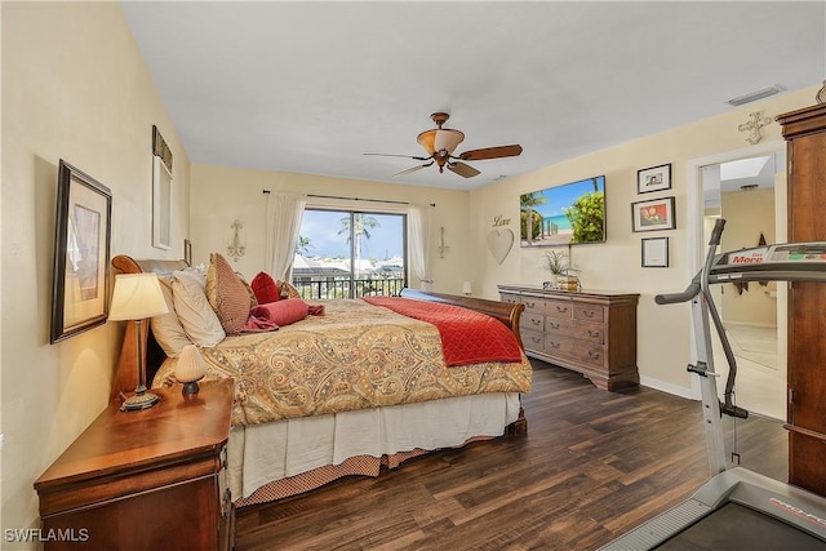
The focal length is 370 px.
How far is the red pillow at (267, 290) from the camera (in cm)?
283.8
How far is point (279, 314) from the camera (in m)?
2.41
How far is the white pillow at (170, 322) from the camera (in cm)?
175.0
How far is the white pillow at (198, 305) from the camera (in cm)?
180.8
